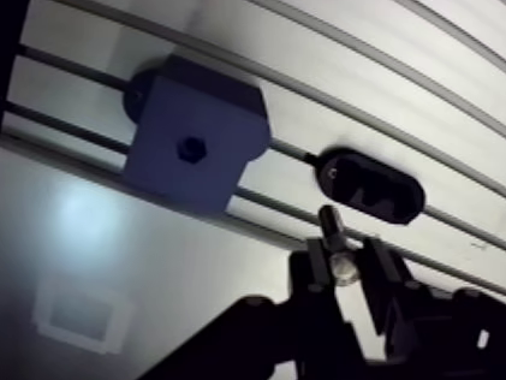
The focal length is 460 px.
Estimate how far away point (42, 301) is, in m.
0.417
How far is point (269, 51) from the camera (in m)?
0.329
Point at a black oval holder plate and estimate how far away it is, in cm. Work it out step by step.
Pixel: (361, 183)
Opposite edges: (359, 210), (379, 162)
Span in pixels = sqrt((379 - 359)^2 + (210 - 162)^2) = 52 px
Physical span: about 4.3 cm
Depth = focal length * physical span / span in pixels = 460 * 4.3 / 52 = 38.0 cm
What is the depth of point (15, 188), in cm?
35.5
